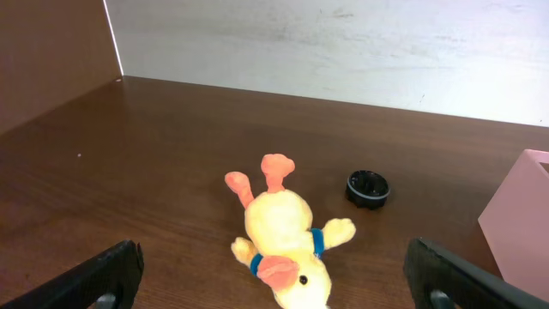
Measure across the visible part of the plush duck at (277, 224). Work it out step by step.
Real span ≈ 14.6 cm
Opposite edges: (227, 173), (329, 277)
Span in pixels = sqrt((329 - 227)^2 + (277 - 173)^2) = 146 px
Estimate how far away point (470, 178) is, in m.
0.401
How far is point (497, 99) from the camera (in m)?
0.538
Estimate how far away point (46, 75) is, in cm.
52.8
